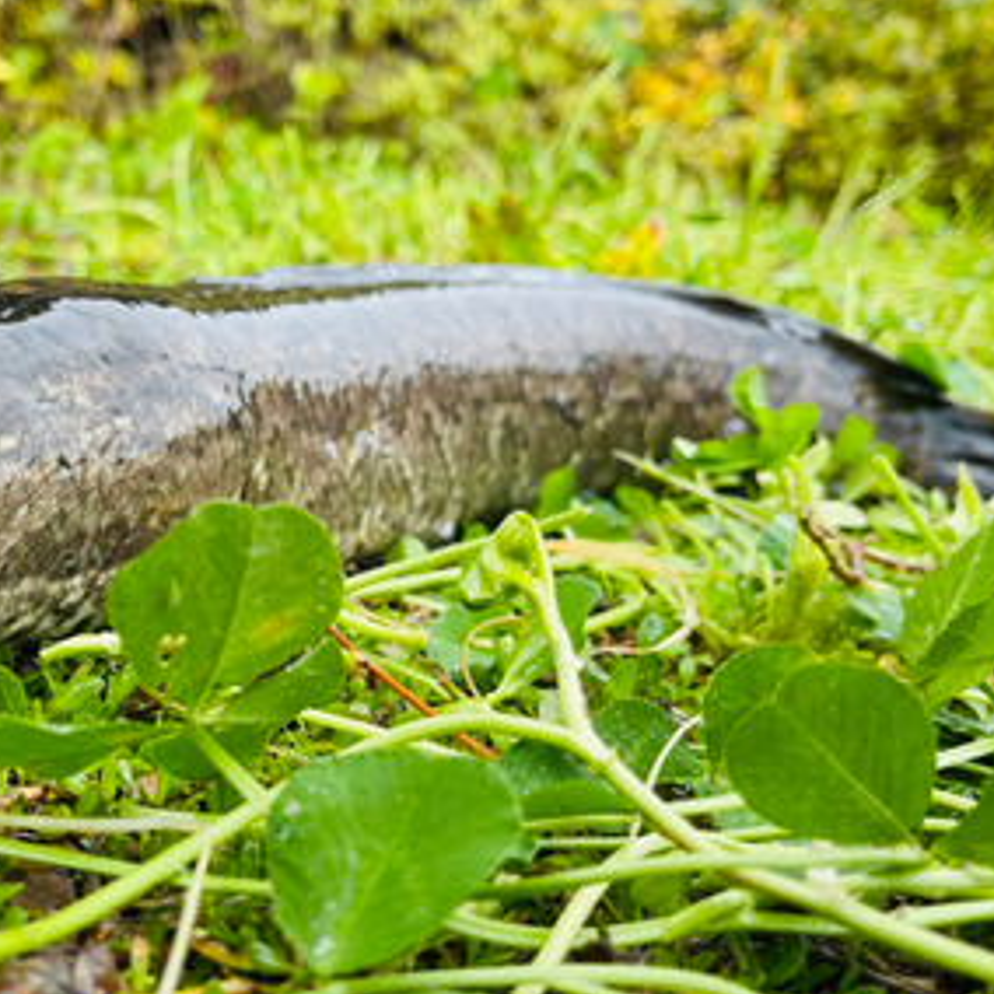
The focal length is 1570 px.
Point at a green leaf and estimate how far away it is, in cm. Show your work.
Pixel: (383, 852)
Opposite edges: (278, 915), (502, 778)
Size in pixels = √((502 - 278)² + (915 - 778)²) = 263 px
True size ≈ 2.5 cm
Depth = focal length × true size / size in pixels = 1570 × 2.5 / 263 = 14.9 cm
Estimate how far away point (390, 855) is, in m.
0.150
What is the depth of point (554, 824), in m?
0.171
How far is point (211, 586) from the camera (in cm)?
16.4
